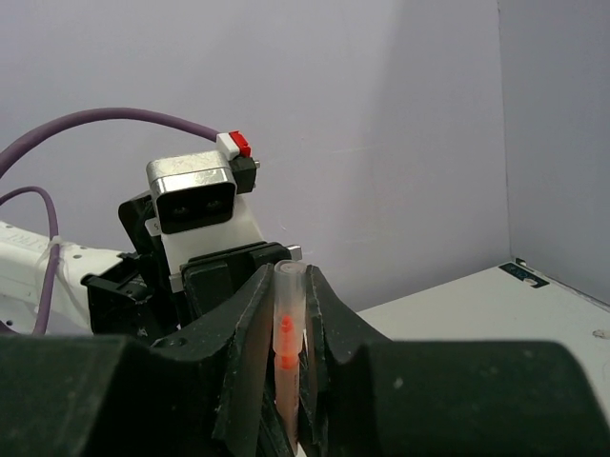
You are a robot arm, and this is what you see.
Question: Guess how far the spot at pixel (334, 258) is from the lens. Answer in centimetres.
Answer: 78.9 cm from the camera.

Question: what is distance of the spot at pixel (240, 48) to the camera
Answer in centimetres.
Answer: Approximately 63.3 cm.

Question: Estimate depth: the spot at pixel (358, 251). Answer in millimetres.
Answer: 795 mm.

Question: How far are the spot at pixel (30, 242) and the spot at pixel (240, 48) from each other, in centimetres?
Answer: ~45.9 cm

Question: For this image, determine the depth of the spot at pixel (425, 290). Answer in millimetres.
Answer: 801 mm from the camera.

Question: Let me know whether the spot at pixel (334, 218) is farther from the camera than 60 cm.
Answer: Yes.

